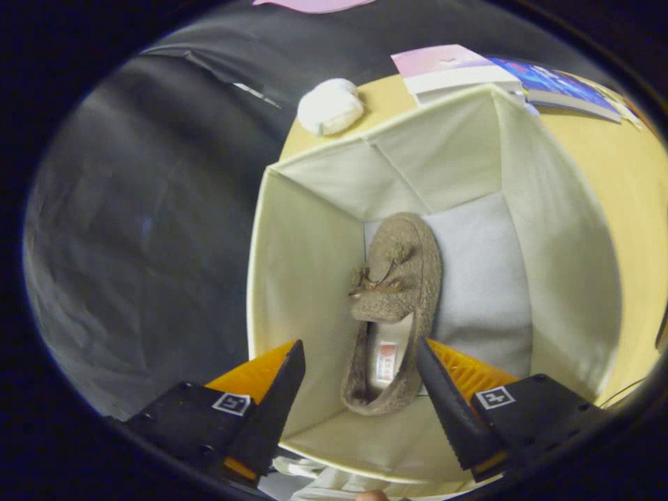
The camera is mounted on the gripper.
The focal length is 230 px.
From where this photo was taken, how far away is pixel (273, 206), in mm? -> It's about 184 mm away.
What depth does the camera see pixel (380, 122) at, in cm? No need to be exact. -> Pixel (380, 122) sits about 35 cm away.
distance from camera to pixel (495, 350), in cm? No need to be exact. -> Maybe 16 cm.
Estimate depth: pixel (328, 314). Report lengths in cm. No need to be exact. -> I'd say 21 cm.
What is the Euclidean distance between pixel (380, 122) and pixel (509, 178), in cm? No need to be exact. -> Roughly 29 cm in a straight line.
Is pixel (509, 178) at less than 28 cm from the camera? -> yes
